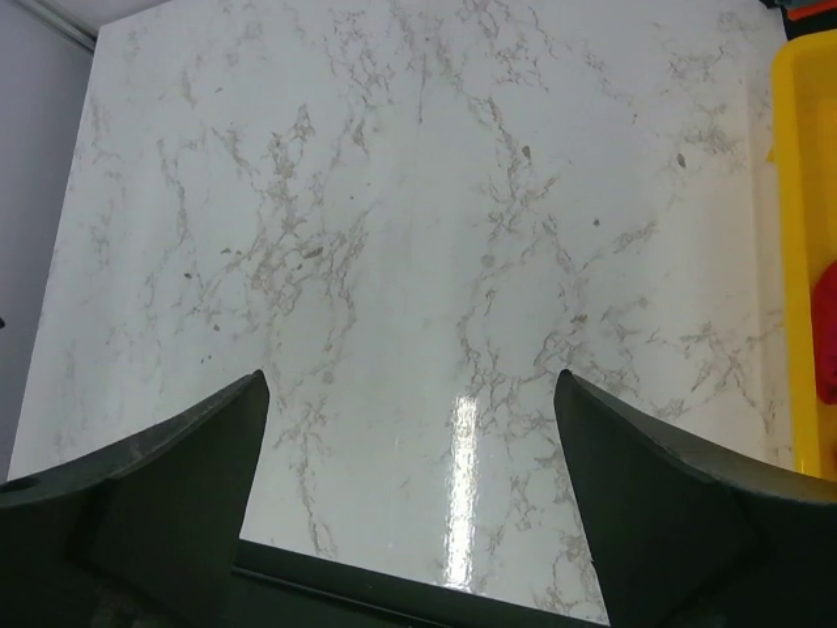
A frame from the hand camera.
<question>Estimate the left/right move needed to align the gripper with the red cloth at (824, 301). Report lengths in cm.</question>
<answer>27.3 centimeters to the right</answer>
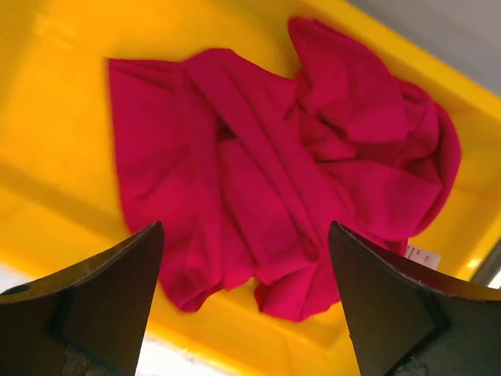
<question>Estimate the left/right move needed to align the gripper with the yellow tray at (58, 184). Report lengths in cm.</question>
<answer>15.6 centimeters to the left</answer>
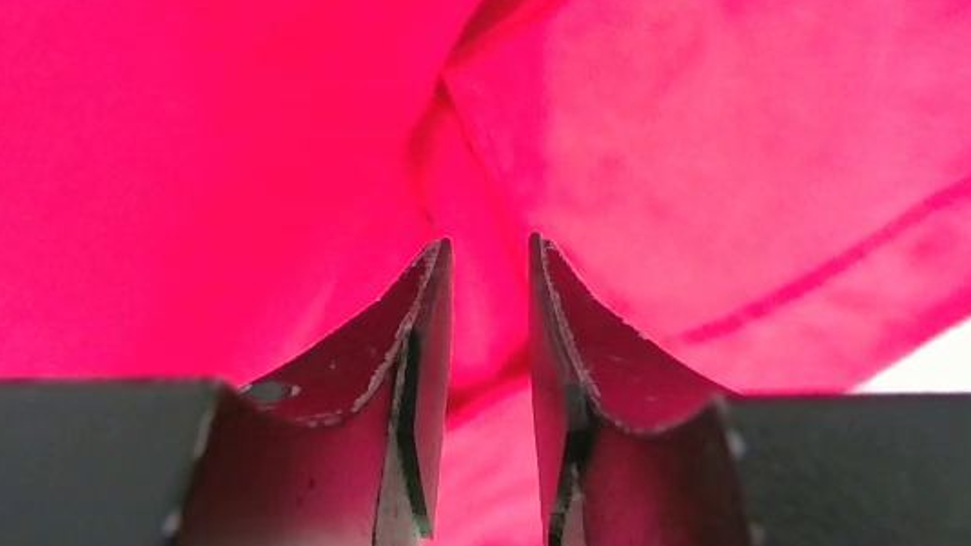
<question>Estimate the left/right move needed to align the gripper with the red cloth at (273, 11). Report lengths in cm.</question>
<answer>4.5 centimeters to the left</answer>
